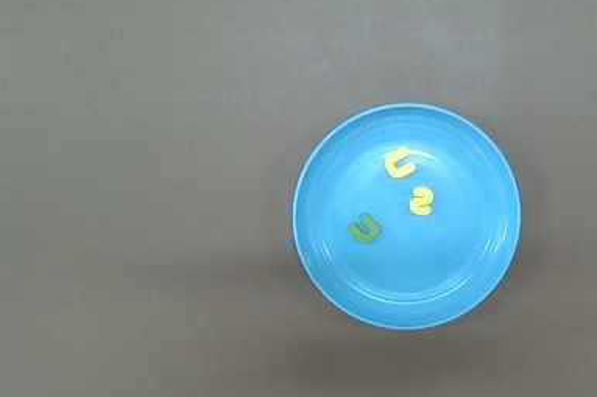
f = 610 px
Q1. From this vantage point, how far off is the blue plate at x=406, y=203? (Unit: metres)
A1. 0.536 m or so.

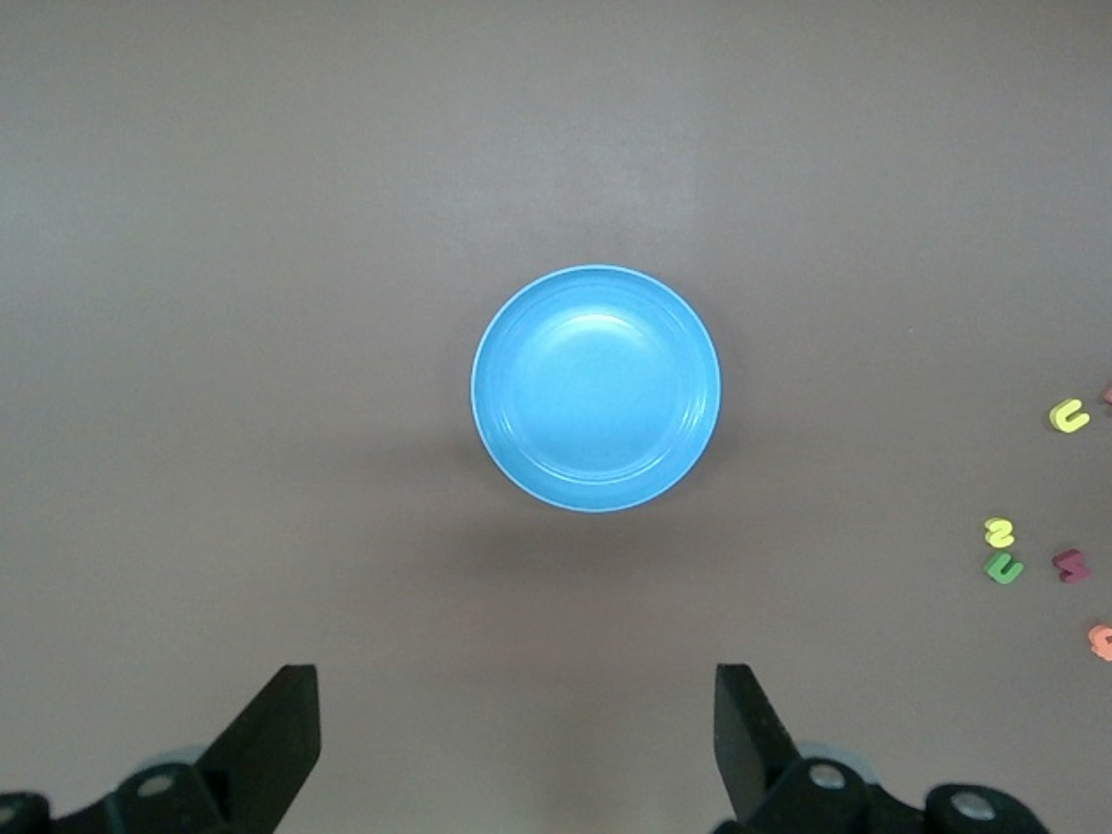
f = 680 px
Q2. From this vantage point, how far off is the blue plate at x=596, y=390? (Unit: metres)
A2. 0.550 m or so.

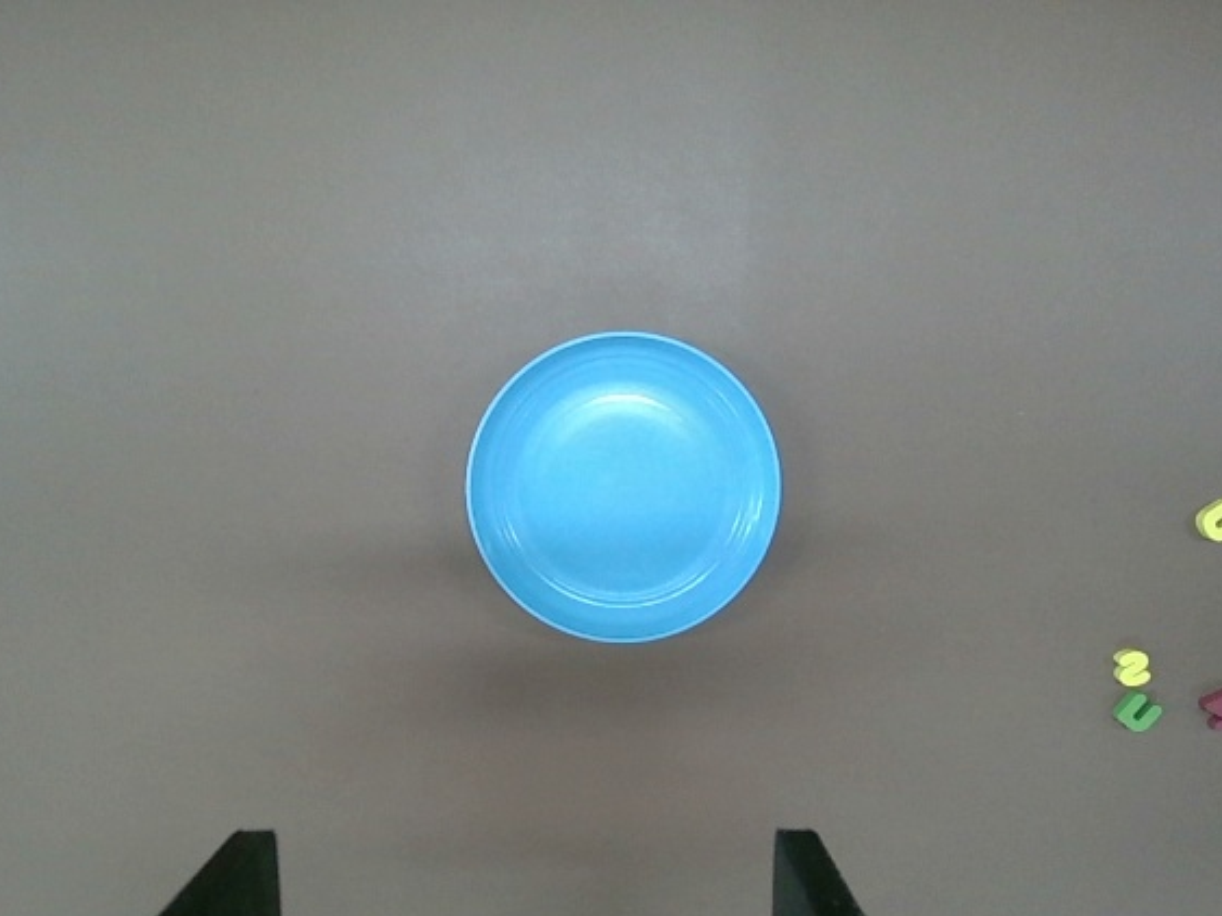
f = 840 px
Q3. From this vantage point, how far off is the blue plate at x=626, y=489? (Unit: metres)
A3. 0.544 m or so.

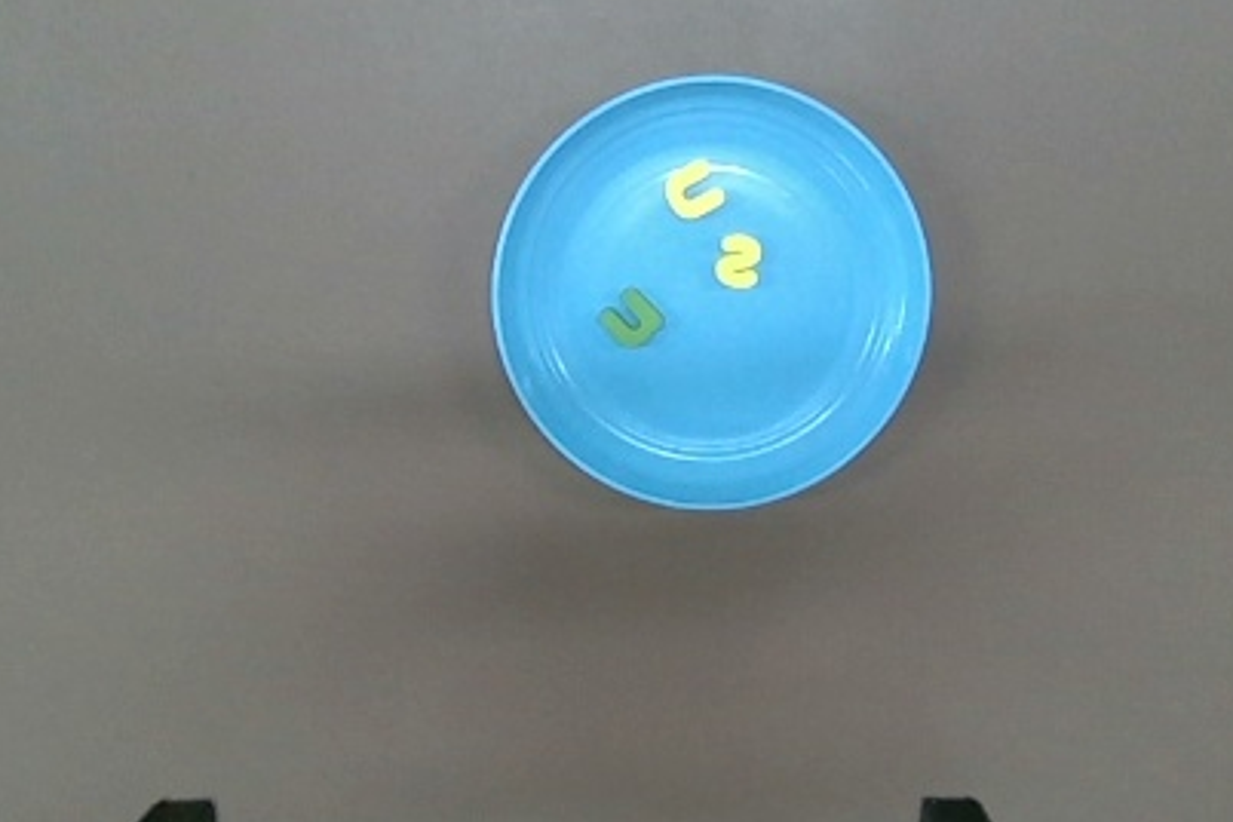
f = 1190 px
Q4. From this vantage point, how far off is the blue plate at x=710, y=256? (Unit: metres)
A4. 0.548 m or so.

